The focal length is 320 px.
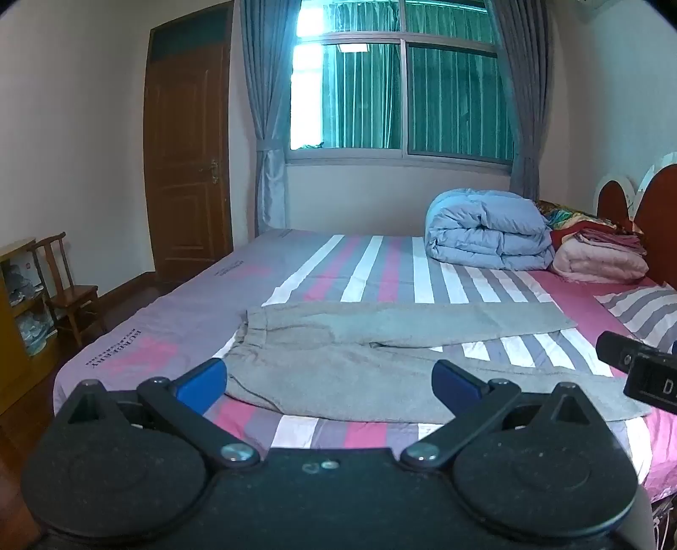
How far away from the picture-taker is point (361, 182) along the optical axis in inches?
76.34

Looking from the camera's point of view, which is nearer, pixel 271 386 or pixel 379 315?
pixel 271 386

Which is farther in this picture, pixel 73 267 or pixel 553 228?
pixel 73 267

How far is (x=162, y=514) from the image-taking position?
38 millimetres

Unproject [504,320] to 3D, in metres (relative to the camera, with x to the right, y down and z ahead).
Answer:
(0.450, 0.078, 0.718)

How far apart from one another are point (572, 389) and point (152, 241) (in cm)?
268.6

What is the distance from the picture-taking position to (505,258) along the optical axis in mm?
1104

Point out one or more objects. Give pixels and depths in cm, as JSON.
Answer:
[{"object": "striped bed", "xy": [381, 262], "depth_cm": 116.8}, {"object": "grey pants", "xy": [339, 360], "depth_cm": 58.1}]

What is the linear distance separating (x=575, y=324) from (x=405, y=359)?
1.772ft

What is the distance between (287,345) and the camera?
2.078 feet

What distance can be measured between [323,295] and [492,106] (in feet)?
6.157

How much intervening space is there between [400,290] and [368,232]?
116.5 centimetres

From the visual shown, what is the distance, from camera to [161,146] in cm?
194.7

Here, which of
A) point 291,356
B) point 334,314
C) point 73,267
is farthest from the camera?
point 73,267

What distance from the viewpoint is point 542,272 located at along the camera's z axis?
3.483ft

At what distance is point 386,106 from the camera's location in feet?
6.009

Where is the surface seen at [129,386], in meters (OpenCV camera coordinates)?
(-0.368, 0.175, 0.469)

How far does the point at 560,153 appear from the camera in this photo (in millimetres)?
1611
